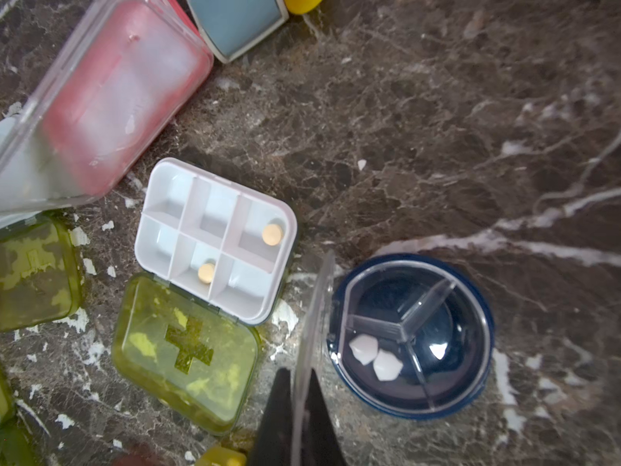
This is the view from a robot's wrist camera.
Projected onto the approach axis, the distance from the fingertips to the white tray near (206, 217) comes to 74 millimetres.
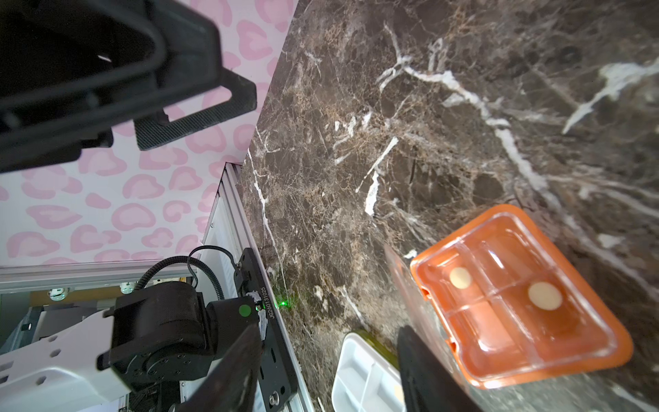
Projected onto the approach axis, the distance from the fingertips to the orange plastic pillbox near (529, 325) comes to 11 millimetres.
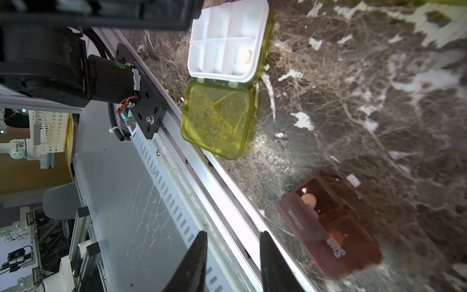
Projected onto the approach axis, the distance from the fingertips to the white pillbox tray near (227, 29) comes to 118 millimetres.
